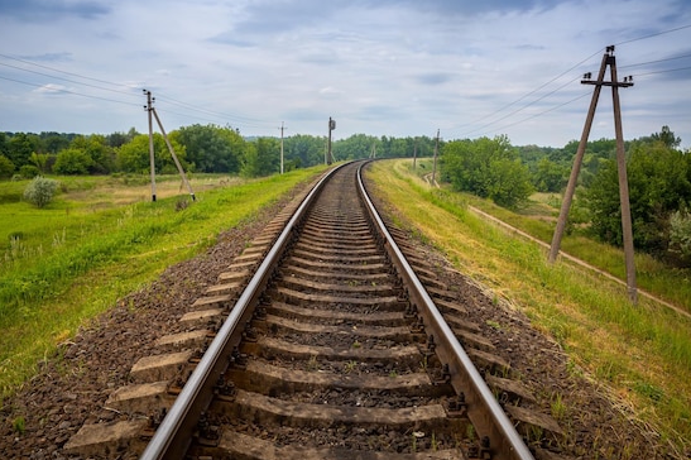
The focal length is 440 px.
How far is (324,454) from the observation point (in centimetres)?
232

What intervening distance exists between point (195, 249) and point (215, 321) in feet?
14.2

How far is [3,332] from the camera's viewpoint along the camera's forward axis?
5.35 meters

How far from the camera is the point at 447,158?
5898 cm

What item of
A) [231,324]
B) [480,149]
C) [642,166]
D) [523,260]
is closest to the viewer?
[231,324]

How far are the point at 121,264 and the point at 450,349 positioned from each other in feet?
22.8

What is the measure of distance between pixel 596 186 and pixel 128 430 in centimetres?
3168

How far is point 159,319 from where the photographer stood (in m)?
4.32

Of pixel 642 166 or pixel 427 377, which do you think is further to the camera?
pixel 642 166

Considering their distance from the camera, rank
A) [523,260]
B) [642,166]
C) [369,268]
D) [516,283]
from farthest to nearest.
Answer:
1. [642,166]
2. [523,260]
3. [516,283]
4. [369,268]

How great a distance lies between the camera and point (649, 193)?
2528cm

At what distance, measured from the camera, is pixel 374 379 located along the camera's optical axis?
307 centimetres

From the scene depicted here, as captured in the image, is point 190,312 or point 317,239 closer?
point 190,312

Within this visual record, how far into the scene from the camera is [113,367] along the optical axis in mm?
3358

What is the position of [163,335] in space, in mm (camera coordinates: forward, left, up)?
(3850, 1596, -925)

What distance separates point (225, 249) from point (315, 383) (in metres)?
4.64

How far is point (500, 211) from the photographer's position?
37686 millimetres

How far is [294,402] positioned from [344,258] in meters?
3.51

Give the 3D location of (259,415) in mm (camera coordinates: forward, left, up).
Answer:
(2619, 510, -1098)

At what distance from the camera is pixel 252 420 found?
2607 mm

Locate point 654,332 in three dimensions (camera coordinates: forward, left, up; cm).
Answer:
(573, -399, -133)

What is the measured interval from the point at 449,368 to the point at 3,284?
25.3 ft

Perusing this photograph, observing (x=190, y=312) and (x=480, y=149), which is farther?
(x=480, y=149)
